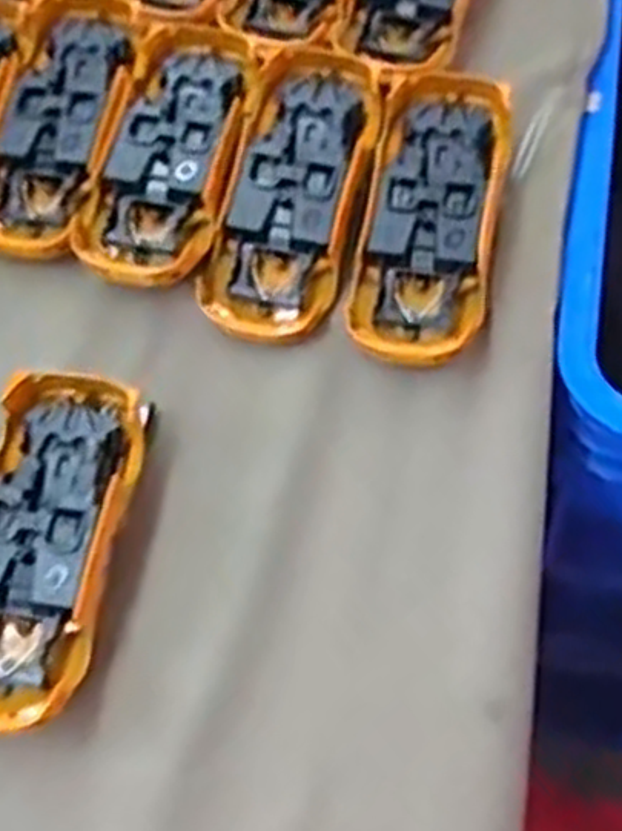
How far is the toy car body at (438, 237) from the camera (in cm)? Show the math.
Edge pixels: (464, 75), (404, 365)
Actual span ~ 12.5 cm
Span in the image = sqrt((464 - 404)**2 + (365 - 75)**2) = 296 px
Focal length ~ 1040 px
Depth = focal length * actual span / span in the image = 1040 * 12.5 / 296 = 43.9 cm
